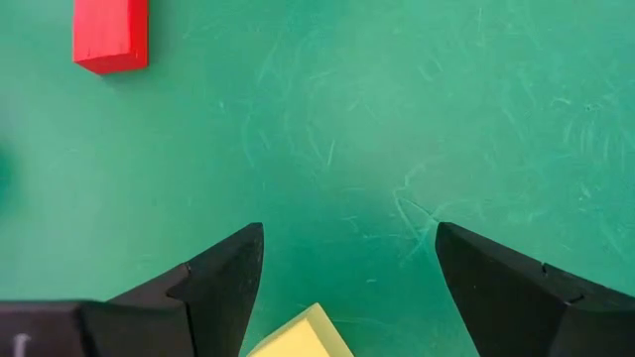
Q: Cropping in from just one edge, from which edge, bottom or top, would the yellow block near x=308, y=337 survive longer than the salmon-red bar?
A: Top
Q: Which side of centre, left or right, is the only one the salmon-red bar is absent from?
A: Right
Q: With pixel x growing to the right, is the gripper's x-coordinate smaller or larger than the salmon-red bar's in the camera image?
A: Larger
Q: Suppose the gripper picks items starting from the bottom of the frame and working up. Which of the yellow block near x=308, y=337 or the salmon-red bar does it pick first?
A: The yellow block
